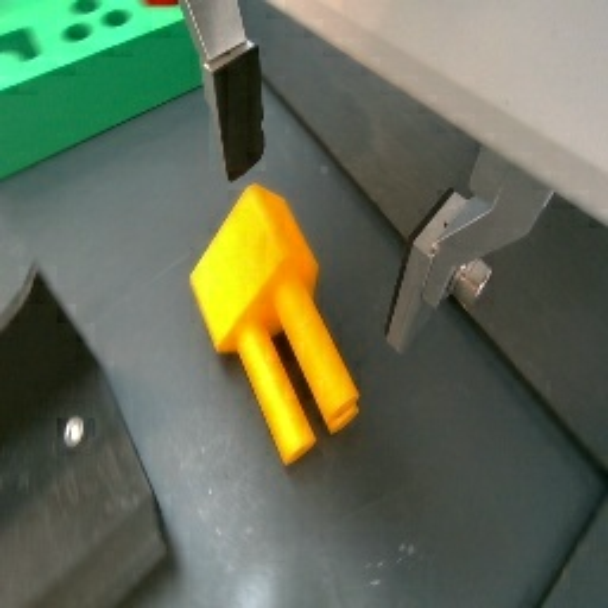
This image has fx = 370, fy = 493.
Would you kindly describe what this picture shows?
A yellow piece with a blocky body and two round prongs lies on a dark grey surface near metal gripper fingers, with a green board with holes in the corner.
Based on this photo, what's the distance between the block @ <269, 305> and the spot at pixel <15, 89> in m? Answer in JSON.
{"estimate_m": 0.230}
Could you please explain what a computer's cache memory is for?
It keeps frequently used data close to the processor so that it can be reached quickly.
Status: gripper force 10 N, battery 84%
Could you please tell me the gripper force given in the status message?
10 N
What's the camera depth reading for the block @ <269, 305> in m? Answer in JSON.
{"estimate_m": 0.200}
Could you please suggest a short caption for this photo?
Yellow two-pronged piece near a gripper
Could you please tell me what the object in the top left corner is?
It is a green block or board with holes and cutouts in its top.
